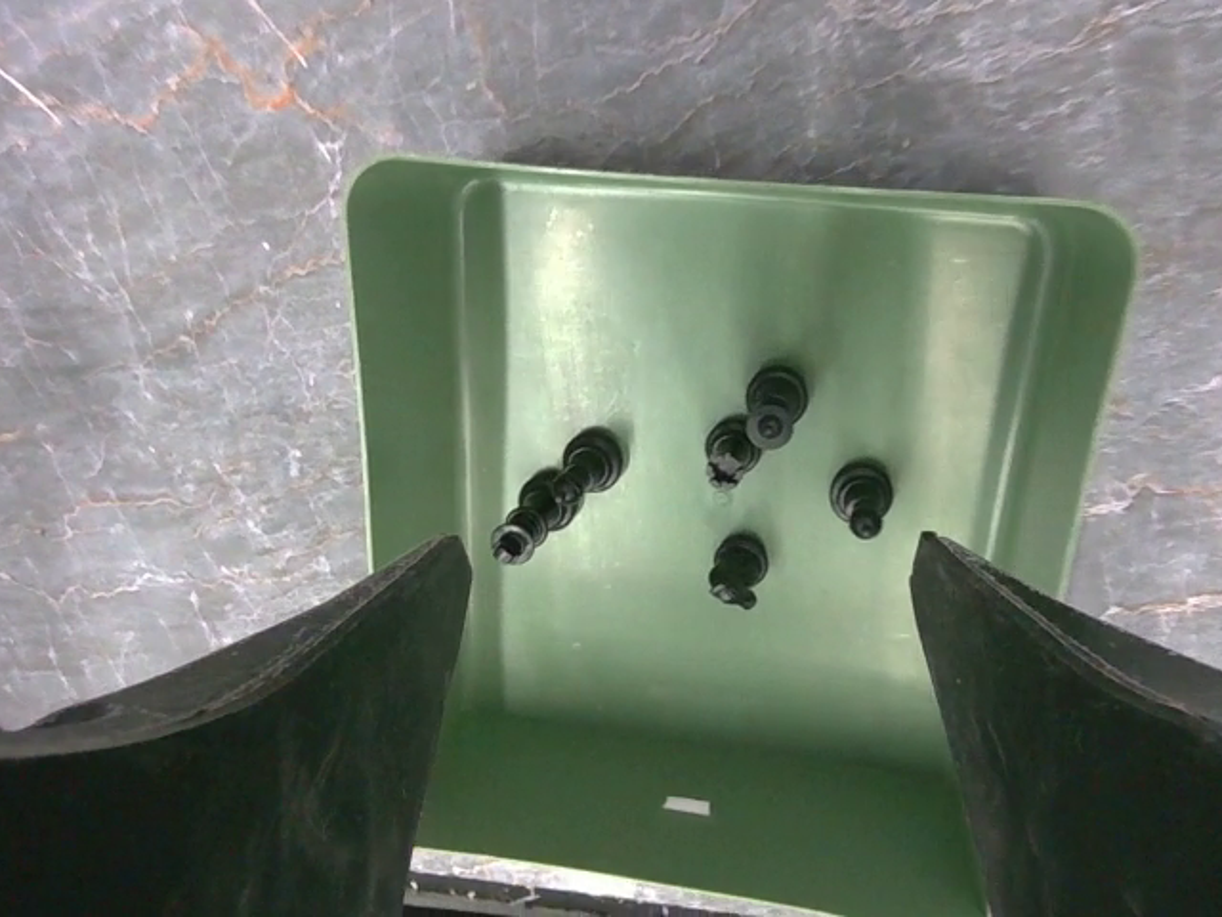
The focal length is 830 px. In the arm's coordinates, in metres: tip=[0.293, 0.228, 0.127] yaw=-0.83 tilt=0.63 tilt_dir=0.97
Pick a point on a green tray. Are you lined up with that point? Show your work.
Green tray: at (581, 300)
Going straight down, the gripper lands at: (748, 422)
Offset right in the image ≈ -0.052 m
Offset up in the image ≈ 0.037 m
Image right, in the arm's axes = (cos(yaw), sin(yaw)) = (cos(-0.83), sin(-0.83)) = (0.675, -0.738)
Image up, in the arm's axes = (-sin(yaw), cos(yaw)) = (0.738, 0.675)
Move = offset right × image right + offset up × image up = -0.052 × (0.675, -0.738) + 0.037 × (0.738, 0.675) = (-0.008, 0.063) m
Goal = tip + move = (0.293, 0.228) + (-0.008, 0.063) = (0.285, 0.291) m
Distance to move = √((-0.008)² + 0.063²) = 0.064 m
Lined up (within 0.02 m)? 0.064 ≥ 0.02, so no
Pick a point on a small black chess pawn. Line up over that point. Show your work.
Small black chess pawn: at (739, 572)
Going straight down, the gripper lands at: (748, 422)
Offset right in the image ≈ -0.002 m
Offset up in the image ≈ -0.045 m
Image right, in the arm's axes = (cos(yaw), sin(yaw)) = (cos(-0.83), sin(-0.83)) = (0.675, -0.738)
Image up, in the arm's axes = (-sin(yaw), cos(yaw)) = (0.738, 0.675)
Move = offset right × image right + offset up × image up = -0.002 × (0.675, -0.738) + (-0.045) × (0.738, 0.675) = (-0.035, -0.029) m
Goal = tip + move = (0.293, 0.228) + (-0.035, -0.029) = (0.258, 0.199) m
Distance to move = √((-0.035)² + (-0.029)²) = 0.045 m
Already lined up (within 0.02 m)? 0.045 ≥ 0.02, so no
